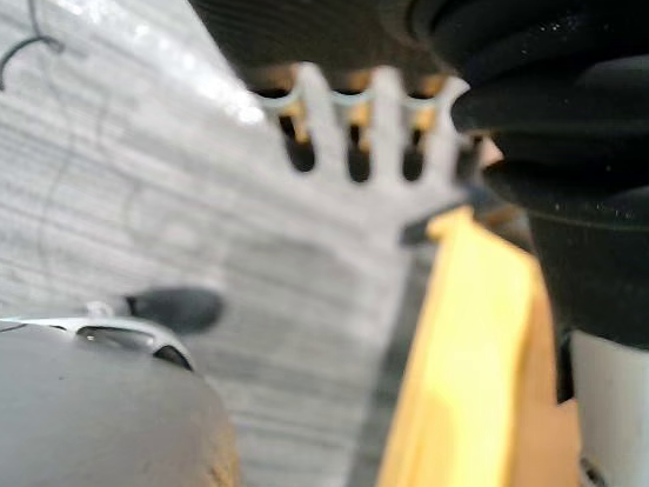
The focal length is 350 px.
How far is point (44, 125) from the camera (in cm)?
46.1
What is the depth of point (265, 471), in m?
0.522
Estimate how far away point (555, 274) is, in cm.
7.5
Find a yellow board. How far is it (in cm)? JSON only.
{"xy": [449, 447], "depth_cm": 43.5}
